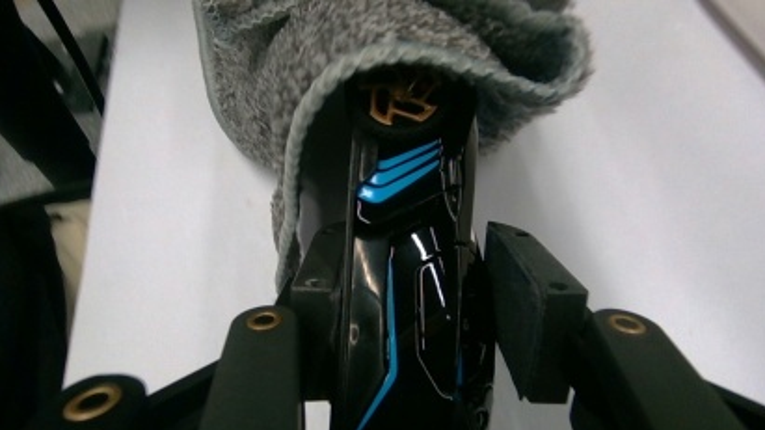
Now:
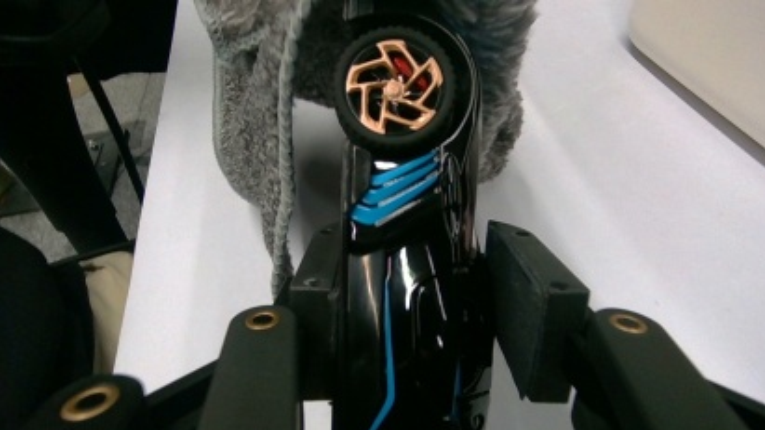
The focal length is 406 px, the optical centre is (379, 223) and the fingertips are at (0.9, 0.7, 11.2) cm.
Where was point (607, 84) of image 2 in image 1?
[664, 40]
